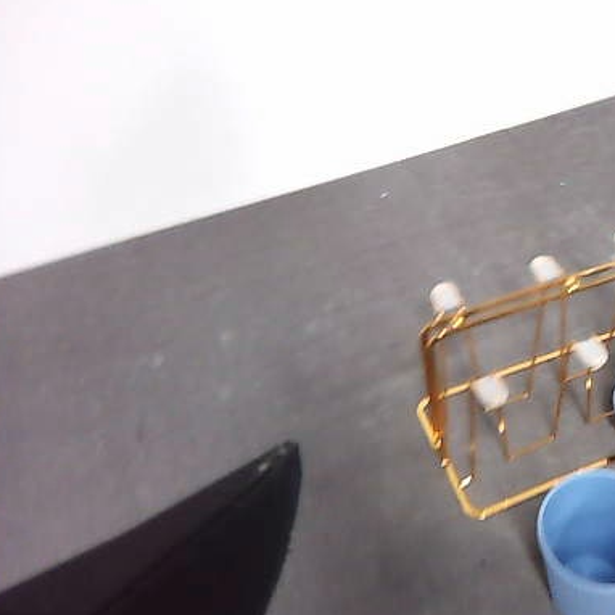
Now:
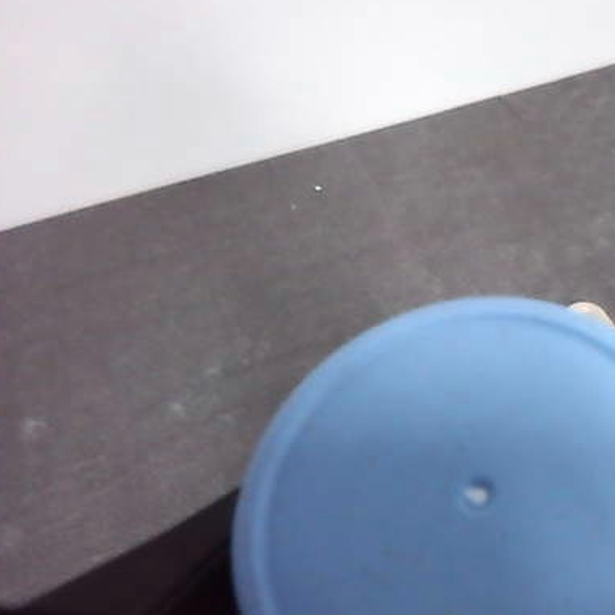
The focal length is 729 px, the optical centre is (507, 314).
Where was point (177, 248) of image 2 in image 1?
[297, 235]
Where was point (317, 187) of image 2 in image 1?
[384, 194]
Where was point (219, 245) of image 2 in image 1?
[323, 233]
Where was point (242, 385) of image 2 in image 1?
[346, 317]
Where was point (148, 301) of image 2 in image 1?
[283, 268]
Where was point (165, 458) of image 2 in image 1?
[305, 356]
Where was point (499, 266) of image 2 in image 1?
[504, 245]
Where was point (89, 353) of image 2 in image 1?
[251, 298]
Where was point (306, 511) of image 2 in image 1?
moved
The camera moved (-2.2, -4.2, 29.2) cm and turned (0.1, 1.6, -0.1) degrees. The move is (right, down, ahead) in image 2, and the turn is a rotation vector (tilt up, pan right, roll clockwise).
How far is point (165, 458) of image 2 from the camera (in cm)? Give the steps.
Match in image 1: (305, 356)
Lens distortion: small
Without the rotation = (305, 356) rotated by (-0.1, -1.6, 0.1) degrees = (283, 357)
Parallax in x = 283 - 165 = 118 px
Pixels from centre = 283 - 507 = -224 px
Depth = (focal length × move right - pixels from centre × move ahead) / parallax = (729 × (-2.2) - (-224) × 29.2) / 118 = (-1603.8 - (-6540.8)) / 118 = 4937 / 118 = 41.8 cm
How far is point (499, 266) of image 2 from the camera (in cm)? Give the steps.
Match in image 1: (504, 245)
Lens distortion: small
Without the rotation = (504, 245) rotated by (-0.1, -1.6, 0.1) degrees = (484, 246)
Parallax in y = 246 - 266 = -20 px
Pixels from centre = 246 - 314 = -68 px
Depth = (focal length × move down - pixels from centre × move ahead) / parallax = (729 × (-4.2) - (-68) × 29.2) / (-20) = (-3061.8 - (-1985.6)) / (-20) = -1076.2 / (-20) = 53.8 cm
